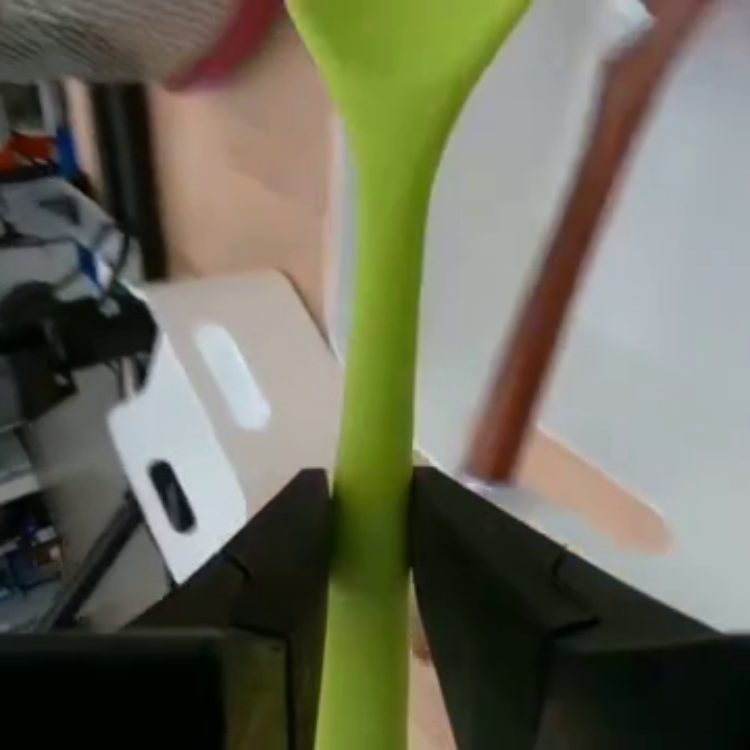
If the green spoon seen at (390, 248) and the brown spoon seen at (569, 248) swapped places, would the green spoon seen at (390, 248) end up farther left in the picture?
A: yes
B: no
B
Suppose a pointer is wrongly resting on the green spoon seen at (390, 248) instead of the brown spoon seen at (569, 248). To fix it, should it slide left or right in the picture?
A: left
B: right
B
